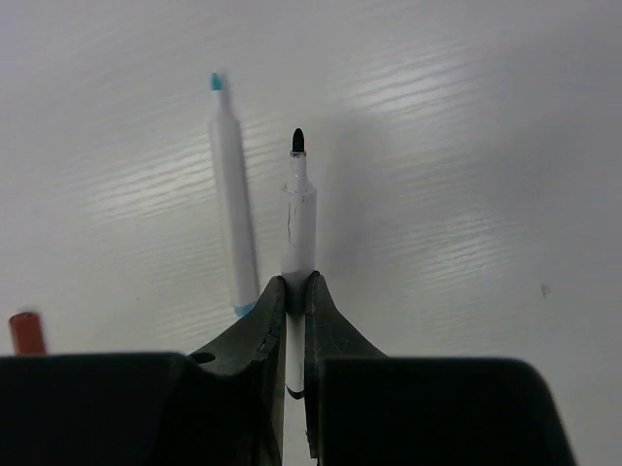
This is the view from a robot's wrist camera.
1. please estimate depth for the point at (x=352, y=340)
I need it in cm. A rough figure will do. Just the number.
9
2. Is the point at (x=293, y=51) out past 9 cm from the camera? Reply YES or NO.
YES
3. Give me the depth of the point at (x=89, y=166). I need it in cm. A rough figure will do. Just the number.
18
